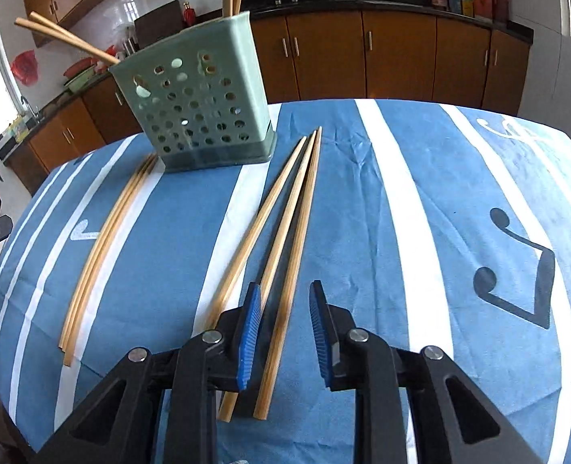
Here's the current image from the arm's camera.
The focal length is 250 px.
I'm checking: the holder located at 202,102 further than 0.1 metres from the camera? yes
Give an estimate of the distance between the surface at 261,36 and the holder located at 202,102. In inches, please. 46.0
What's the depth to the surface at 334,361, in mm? 71
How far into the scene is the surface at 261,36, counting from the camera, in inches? 38.0
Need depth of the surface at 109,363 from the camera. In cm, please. 13.1
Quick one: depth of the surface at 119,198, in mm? 245
